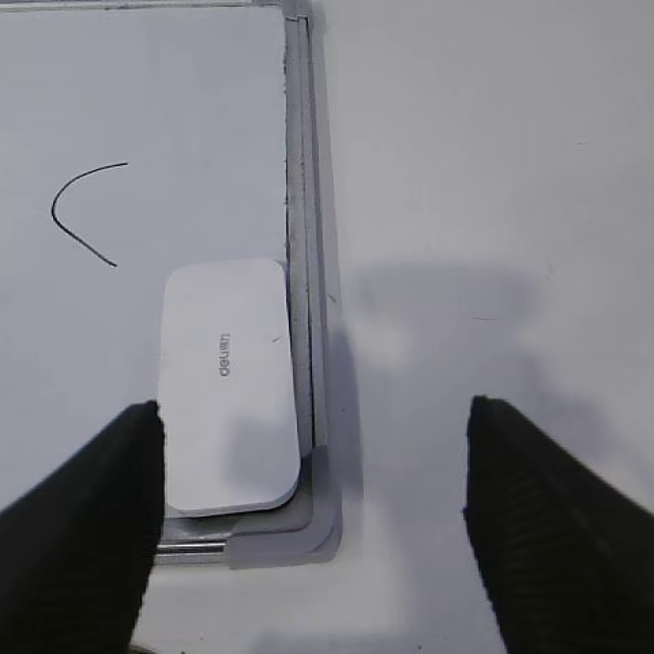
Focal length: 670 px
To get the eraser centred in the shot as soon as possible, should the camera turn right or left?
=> left
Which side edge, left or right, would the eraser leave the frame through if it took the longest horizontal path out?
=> right
